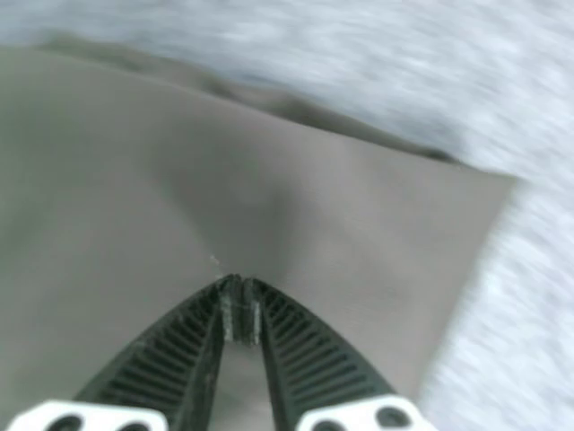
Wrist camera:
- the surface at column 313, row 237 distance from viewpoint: 16 centimeters
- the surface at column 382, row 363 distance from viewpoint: 16 centimeters
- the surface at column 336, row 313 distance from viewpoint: 16 centimeters
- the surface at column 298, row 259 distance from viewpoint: 16 centimeters
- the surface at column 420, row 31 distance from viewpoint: 16 centimeters
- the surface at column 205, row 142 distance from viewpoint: 16 centimeters
